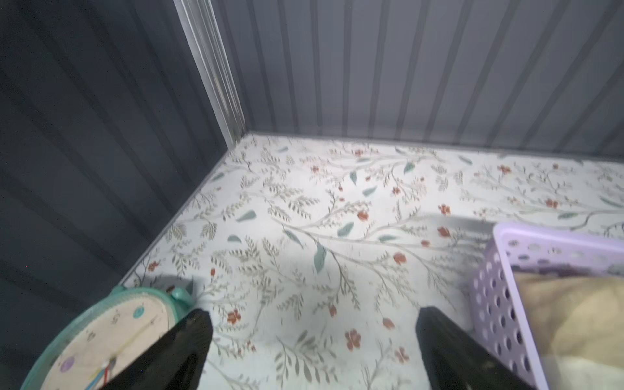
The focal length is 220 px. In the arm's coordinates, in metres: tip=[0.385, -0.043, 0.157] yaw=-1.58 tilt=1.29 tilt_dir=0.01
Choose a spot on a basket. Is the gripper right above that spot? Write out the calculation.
Basket: at (496, 303)
Where the gripper would land: (324, 382)
Error right in the picture ≈ 0.146 m
Error up in the picture ≈ 0.038 m
Picture right, in the arm's axes = (cos(yaw), sin(yaw)) = (cos(-1.58), sin(-1.58)) = (-0.009, -1.000)
Picture up, in the arm's axes = (-sin(yaw), cos(yaw)) = (1.000, -0.009)
Move = error right × picture right + error up × picture up = 0.146 × (-0.009, -1.000) + 0.038 × (1.000, -0.009) = (0.037, -0.146) m
Goal = tip + move = (0.385, -0.043) + (0.037, -0.146) = (0.422, -0.189) m
Length of the move = √(0.037² + (-0.146)²) = 0.151 m
Lined up (within 0.02 m)? 0.151 ≥ 0.02, so no
